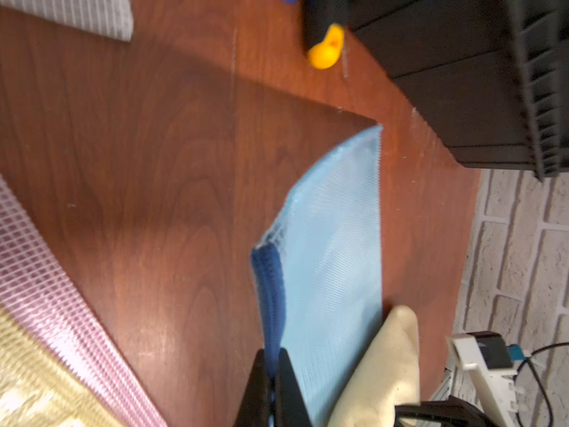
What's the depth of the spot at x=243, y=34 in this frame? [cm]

14.4

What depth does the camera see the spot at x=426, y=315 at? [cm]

43.1

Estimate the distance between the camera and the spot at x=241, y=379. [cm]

17.9

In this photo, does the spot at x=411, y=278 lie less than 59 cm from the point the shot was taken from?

Yes.

